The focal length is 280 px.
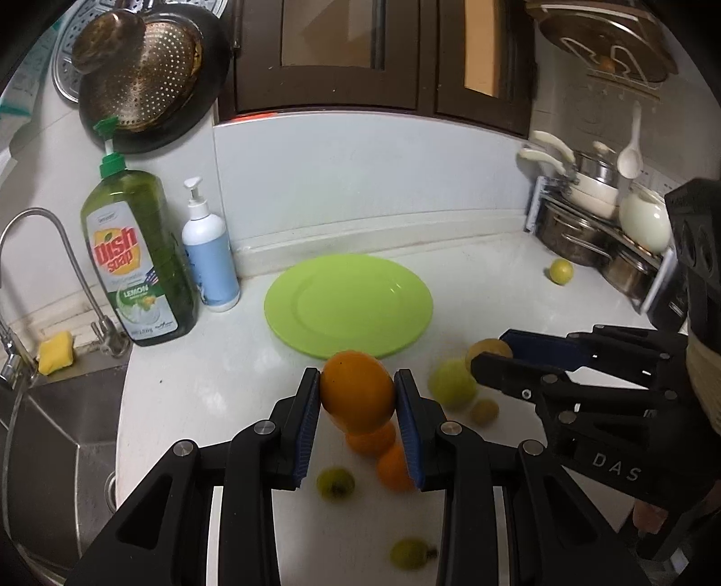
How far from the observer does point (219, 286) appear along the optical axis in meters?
0.34

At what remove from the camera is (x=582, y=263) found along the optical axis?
1.718 ft

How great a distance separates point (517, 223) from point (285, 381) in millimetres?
682

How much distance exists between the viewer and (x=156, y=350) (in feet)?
0.98

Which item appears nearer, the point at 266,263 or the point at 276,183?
the point at 276,183

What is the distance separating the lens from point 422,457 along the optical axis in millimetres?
71

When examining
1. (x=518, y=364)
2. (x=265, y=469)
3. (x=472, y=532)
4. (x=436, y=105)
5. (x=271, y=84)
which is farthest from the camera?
(x=436, y=105)

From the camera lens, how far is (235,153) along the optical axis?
0.32 m

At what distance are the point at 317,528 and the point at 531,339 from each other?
20.4 cm

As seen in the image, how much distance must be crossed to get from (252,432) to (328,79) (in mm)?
508

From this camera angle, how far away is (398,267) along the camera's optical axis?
0.42m

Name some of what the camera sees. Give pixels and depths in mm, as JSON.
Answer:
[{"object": "white counter", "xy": [202, 387], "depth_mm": 263}, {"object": "green bottle", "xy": [137, 257], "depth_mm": 232}, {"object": "round orange", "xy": [357, 391], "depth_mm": 104}, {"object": "round lime-green plate", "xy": [347, 302], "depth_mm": 378}]

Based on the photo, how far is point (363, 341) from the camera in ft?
1.03

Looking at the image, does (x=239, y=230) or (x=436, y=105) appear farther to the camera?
(x=436, y=105)

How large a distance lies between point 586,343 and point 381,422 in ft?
0.41

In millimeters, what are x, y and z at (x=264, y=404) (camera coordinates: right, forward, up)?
(-93, 255, -98)

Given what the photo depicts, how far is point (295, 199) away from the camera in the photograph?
16.03 inches

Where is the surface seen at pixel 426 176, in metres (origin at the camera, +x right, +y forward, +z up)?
(0.131, 0.472, 0.244)
